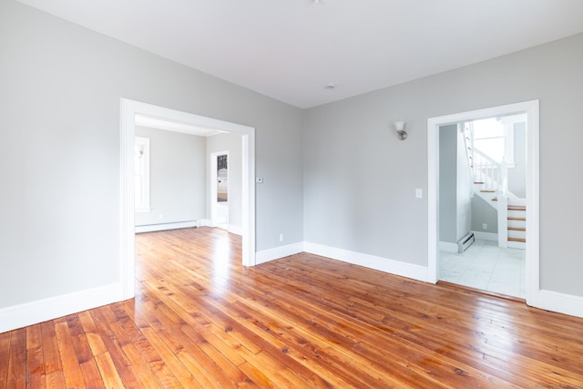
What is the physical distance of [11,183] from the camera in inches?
83.3

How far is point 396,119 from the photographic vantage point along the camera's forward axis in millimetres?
3602

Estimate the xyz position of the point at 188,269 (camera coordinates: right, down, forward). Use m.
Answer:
(-1.55, 1.12, 3.76)

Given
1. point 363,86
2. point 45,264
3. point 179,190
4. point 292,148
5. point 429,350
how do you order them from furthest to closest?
1. point 179,190
2. point 292,148
3. point 363,86
4. point 45,264
5. point 429,350

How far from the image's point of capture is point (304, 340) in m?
2.04

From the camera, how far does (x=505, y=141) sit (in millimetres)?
7141

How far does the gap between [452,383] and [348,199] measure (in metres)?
2.83

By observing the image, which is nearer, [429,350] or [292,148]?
[429,350]

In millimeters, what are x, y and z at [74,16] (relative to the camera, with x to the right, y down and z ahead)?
(-1984, -1622, 2287)

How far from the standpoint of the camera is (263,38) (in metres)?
2.50

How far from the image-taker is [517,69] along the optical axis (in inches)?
107

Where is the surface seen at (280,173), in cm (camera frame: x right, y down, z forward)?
(-20, -37, 439)

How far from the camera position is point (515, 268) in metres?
3.81

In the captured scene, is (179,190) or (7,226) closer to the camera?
(7,226)

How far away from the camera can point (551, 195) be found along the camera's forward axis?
2566mm

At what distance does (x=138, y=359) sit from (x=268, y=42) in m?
2.97

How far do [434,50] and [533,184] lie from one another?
1.76m

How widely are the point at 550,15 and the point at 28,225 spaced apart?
4.87 m

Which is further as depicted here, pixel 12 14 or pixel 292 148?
pixel 292 148

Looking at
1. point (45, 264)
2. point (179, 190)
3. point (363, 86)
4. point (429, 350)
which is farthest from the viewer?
point (179, 190)

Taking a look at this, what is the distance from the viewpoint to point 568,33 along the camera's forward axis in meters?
2.40

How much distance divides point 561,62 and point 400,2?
190 centimetres

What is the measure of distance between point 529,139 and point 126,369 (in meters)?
4.20
